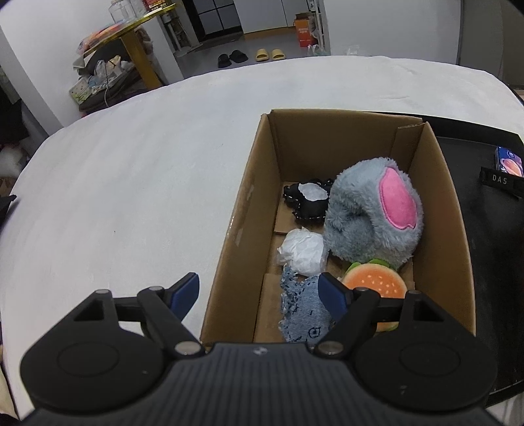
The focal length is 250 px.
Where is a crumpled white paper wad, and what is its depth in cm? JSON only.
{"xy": [303, 251], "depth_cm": 17.9}
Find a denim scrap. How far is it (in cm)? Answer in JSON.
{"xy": [303, 311], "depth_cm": 15.9}
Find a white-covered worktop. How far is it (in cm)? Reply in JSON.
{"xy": [131, 183], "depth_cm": 35.2}
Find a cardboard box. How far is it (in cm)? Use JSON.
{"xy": [249, 210], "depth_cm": 15.9}
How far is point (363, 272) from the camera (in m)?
0.15
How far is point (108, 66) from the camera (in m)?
0.98
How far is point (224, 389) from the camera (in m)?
0.04
